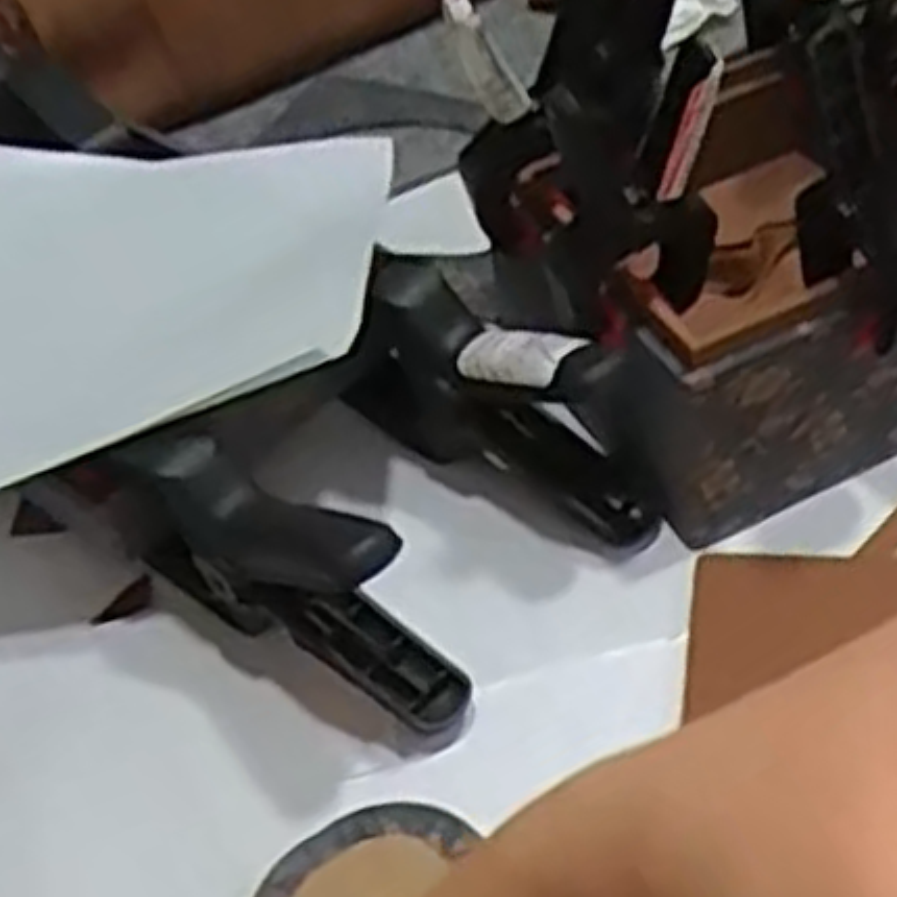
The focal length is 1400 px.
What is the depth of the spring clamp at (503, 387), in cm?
57.7
